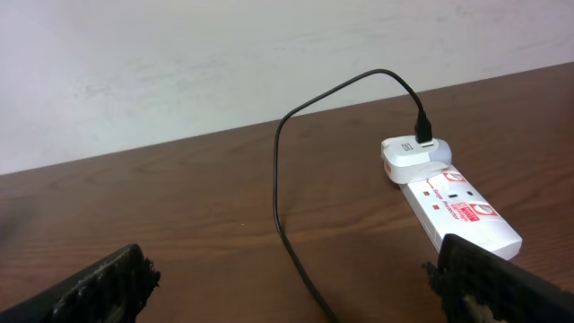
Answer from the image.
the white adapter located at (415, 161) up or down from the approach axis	down
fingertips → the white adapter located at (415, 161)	26.6 centimeters
